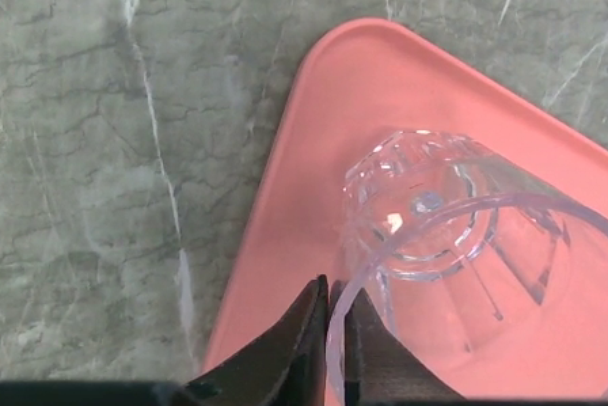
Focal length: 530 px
What is the forward (approach-axis) distance from the jaw tips to the salmon-pink rounded-corner tray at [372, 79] (inches)? Return JSON.
=> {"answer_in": 4.1}
How far must I translate sideways so my jaws align with the salmon-pink rounded-corner tray (inches)? Return JSON. Use signs: + is right.
=> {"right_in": 0.4}
